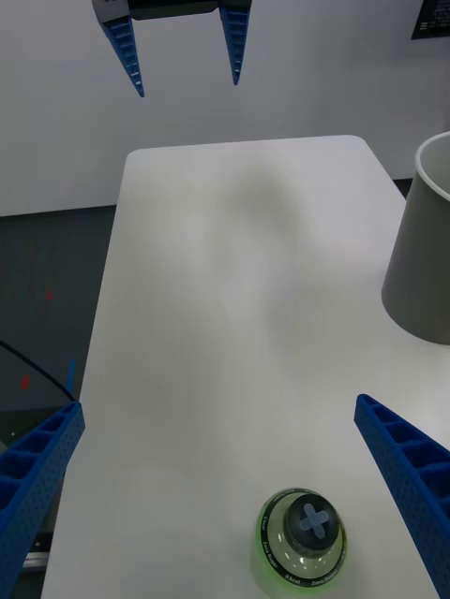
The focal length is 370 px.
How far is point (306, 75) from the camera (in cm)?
159.6
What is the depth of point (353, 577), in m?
0.35
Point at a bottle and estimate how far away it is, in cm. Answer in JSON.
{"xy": [295, 541], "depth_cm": 20.8}
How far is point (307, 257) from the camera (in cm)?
65.4
